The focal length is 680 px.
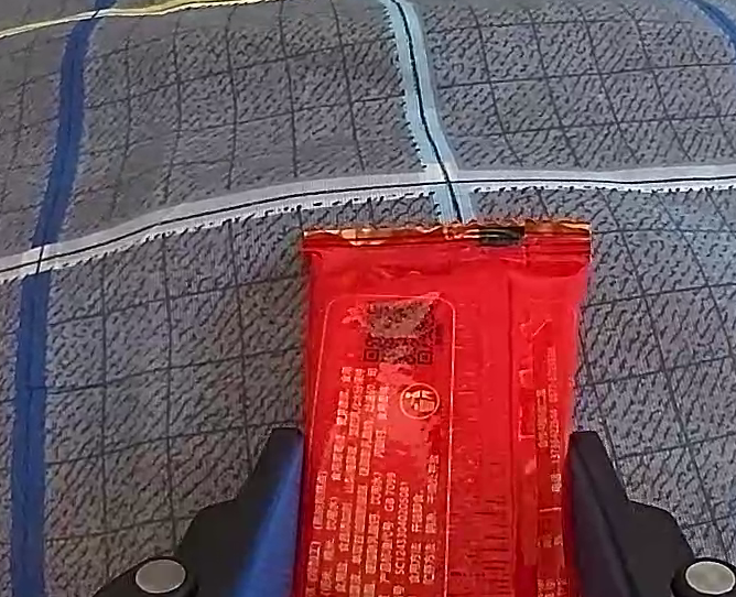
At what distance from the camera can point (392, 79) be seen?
0.611ft

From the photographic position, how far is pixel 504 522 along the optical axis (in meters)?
0.107

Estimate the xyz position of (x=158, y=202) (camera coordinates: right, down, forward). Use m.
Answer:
(-0.054, -0.024, 0.168)

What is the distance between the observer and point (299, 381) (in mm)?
140

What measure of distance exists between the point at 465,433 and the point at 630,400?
0.040 meters

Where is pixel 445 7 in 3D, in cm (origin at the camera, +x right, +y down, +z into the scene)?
(2.4, -9.4, 20.4)

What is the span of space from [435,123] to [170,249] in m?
0.076

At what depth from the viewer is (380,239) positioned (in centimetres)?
14.5

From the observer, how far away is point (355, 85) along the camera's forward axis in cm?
18.6

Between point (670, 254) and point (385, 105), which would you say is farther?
point (385, 105)

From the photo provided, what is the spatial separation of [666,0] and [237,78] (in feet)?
0.486

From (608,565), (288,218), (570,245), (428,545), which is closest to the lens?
(608,565)

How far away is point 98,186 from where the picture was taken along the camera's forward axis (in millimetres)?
173

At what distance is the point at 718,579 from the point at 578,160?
0.393 feet

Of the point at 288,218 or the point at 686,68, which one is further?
the point at 686,68

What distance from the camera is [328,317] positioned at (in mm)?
135

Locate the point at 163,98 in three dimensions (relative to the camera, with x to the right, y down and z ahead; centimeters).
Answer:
(-6.2, -5.9, 19.0)

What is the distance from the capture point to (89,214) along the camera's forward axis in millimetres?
168

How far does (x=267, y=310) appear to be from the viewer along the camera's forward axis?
149mm

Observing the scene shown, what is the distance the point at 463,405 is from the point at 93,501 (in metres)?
0.078

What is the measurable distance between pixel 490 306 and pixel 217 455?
62 millimetres

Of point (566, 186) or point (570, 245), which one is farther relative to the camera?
point (566, 186)

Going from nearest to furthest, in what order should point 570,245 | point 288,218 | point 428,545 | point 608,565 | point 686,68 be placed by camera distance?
point 608,565, point 428,545, point 570,245, point 288,218, point 686,68
